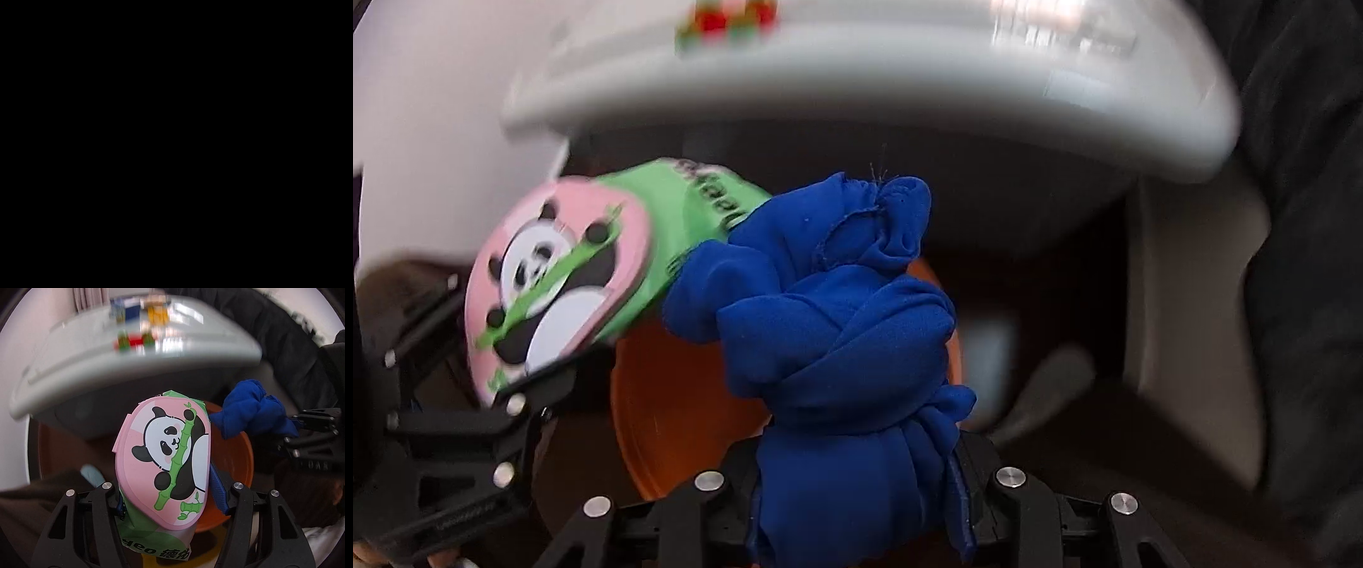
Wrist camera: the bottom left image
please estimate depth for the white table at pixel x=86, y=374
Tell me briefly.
Approximately 6 in.
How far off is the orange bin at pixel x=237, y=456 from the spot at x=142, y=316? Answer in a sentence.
The distance is about 16 in.
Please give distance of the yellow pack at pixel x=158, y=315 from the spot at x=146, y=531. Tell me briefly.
Roughly 14 in.
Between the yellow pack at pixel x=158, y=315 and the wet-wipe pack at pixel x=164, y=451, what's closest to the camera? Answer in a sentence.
It's the wet-wipe pack.
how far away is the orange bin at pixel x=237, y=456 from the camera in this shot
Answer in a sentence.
The orange bin at pixel x=237, y=456 sits about 10 in away.
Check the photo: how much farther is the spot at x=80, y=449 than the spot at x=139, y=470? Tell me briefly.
Around 14 in, I think.
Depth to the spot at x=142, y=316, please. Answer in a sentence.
It's roughly 9 in from the lens.
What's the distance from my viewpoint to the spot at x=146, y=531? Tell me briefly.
Roughly 3 in.
